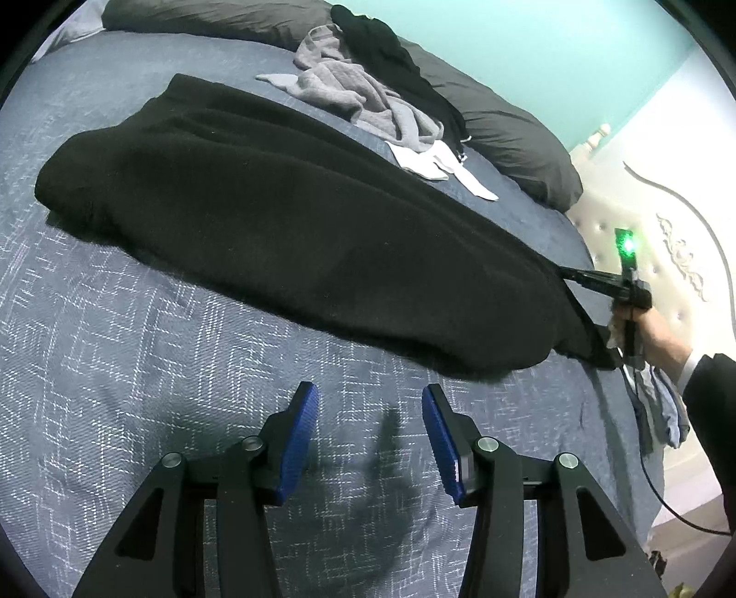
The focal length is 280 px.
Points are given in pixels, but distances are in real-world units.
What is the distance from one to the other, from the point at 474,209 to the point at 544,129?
815mm

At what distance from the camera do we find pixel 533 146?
2.374ft

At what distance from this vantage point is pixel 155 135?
93mm

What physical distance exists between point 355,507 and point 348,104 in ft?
1.436

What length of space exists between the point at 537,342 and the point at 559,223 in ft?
3.198

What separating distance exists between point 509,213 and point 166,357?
2.167 feet

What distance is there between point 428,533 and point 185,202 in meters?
0.221

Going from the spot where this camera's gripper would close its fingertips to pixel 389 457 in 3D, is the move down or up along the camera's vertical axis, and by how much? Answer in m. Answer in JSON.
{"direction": "down", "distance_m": 0.045}

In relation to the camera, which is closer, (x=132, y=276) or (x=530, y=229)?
(x=132, y=276)

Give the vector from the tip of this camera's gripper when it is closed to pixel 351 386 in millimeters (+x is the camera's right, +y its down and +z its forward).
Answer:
(-10, 4, 20)

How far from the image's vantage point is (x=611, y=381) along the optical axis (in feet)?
1.479

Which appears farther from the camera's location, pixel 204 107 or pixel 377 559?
pixel 204 107

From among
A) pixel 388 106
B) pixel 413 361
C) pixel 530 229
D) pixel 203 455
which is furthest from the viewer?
pixel 530 229

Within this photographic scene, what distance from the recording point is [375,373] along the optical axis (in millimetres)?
162

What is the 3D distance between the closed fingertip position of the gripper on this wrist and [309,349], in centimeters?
3.8

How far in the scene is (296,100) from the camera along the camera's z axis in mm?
302

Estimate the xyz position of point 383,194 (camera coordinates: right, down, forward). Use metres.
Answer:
(0.009, -0.079, 0.177)

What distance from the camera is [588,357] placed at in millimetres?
389

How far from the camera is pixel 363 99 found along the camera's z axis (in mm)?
367

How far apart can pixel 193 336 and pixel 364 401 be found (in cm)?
9.5

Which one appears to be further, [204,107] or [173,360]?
[204,107]

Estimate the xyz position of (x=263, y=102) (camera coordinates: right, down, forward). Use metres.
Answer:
(-0.088, -0.175, 0.176)

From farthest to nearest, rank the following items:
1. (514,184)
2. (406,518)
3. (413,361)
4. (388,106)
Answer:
1. (514,184)
2. (388,106)
3. (413,361)
4. (406,518)

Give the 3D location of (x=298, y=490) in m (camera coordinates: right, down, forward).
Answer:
(-0.033, 0.082, 0.112)

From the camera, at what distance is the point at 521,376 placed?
252 millimetres

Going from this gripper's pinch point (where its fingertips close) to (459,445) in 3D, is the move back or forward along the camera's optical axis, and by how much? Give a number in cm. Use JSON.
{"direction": "back", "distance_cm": 5.3}

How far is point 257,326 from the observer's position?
136 mm
